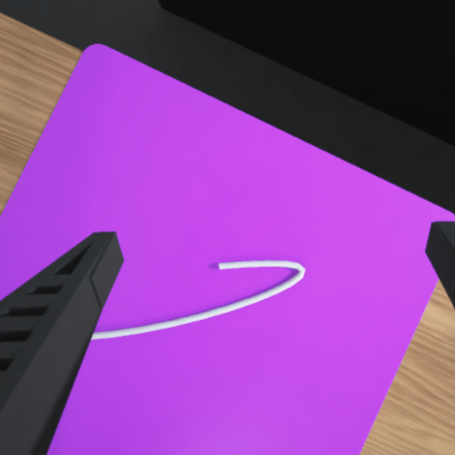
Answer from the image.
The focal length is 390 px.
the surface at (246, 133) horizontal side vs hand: Left.
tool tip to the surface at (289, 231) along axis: 0.243 meters.
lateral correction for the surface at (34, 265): Left.
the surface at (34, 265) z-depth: 0.393 meters.
